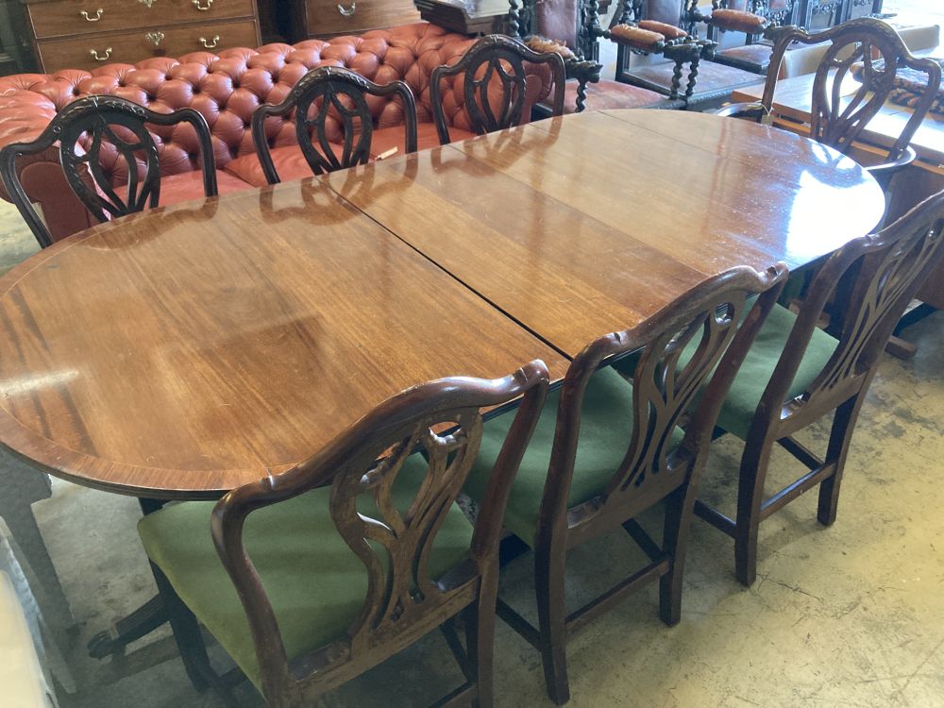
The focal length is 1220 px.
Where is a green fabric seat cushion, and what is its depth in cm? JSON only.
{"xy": [285, 565], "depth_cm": 213.9}
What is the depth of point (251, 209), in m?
2.784
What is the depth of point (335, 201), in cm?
282.2
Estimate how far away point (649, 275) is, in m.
2.483
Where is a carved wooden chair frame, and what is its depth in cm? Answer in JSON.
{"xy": [339, 108], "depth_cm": 302.6}
